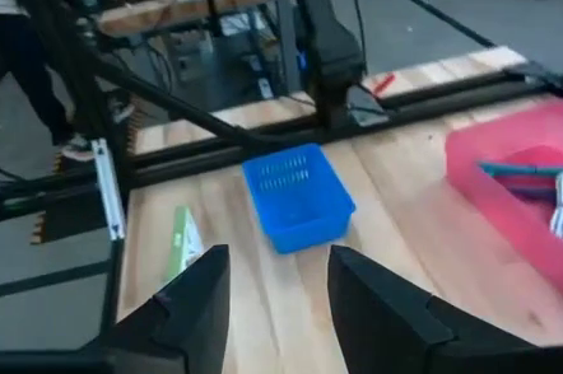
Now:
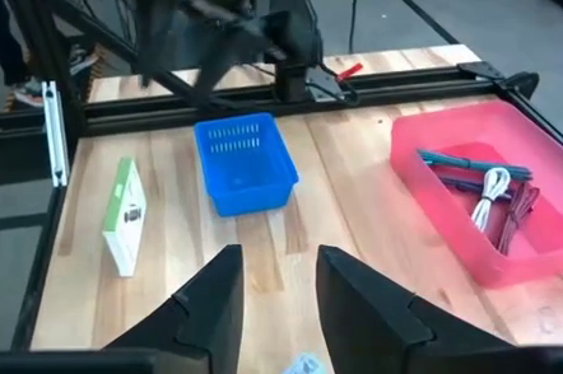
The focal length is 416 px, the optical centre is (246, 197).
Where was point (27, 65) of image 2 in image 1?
[71, 123]
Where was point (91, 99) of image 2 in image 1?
[138, 151]
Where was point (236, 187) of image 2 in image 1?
[291, 222]
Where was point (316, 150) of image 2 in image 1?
[368, 175]
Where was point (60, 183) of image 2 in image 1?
[118, 237]
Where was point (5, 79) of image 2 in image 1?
[53, 139]
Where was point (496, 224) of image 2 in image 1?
out of view
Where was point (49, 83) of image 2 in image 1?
[99, 141]
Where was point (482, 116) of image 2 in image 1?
[541, 118]
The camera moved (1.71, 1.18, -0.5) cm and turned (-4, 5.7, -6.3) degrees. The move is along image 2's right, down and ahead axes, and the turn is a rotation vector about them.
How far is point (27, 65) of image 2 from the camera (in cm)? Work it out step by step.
In image 1: (71, 123)
Lens distortion: small
Without the rotation = (71, 123) rotated by (4, -5.7, 6.3) degrees = (28, 66)
Parallax in x = 28 - 27 = 1 px, too small to triangulate
Estimated depth: about 234.6 cm
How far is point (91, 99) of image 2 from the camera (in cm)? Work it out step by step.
In image 1: (138, 151)
Lens distortion: small
Without the rotation = (138, 151) rotated by (4, -5.7, 6.3) degrees = (99, 105)
Parallax in x = 99 - 91 = 8 px, too small to triangulate
Estimated depth: about 74.5 cm
